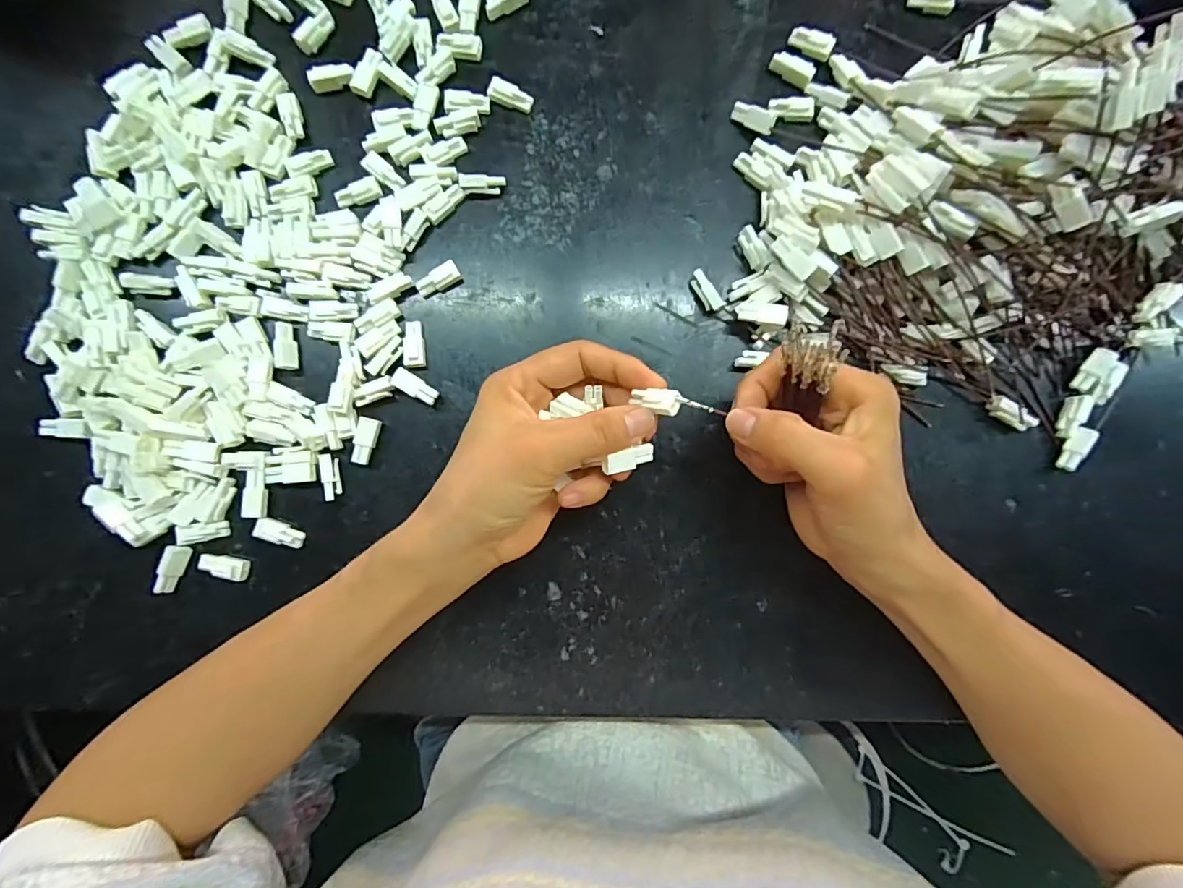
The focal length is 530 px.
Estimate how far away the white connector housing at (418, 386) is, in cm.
29.4
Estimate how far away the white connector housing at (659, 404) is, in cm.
24.2
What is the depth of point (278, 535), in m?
0.284
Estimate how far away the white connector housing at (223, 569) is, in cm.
28.8
